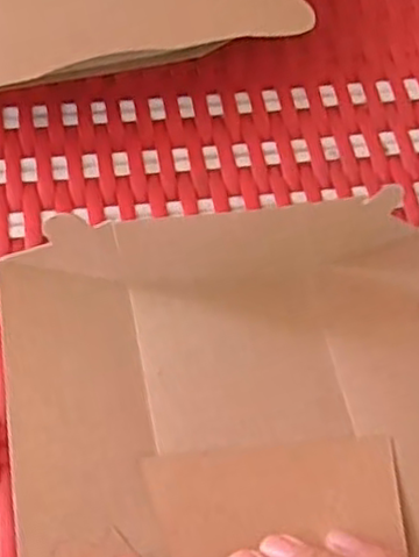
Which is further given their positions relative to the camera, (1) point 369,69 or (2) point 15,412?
(1) point 369,69

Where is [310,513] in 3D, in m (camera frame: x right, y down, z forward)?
(0.032, 0.078, 0.263)

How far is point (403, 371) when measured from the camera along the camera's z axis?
11.65 inches

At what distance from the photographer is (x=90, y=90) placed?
345mm

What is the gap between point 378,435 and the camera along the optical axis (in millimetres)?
281

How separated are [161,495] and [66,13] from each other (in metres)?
0.204

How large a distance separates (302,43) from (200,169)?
89mm

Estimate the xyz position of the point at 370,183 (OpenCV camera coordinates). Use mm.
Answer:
(66, -40, 340)

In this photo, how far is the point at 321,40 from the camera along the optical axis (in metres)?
0.376

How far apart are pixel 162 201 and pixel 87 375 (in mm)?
85

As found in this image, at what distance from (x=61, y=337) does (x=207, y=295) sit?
60 millimetres

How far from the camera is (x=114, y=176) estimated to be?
12.70 inches

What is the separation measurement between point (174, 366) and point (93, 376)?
3.0 centimetres

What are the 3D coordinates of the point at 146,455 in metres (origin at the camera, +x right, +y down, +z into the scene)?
(-0.022, 0.061, 0.264)

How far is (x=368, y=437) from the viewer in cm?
28.0

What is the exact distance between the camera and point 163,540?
0.822ft

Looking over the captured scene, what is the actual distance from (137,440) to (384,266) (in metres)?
0.121

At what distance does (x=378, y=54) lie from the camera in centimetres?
37.5

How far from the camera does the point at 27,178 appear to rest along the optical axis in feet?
1.035
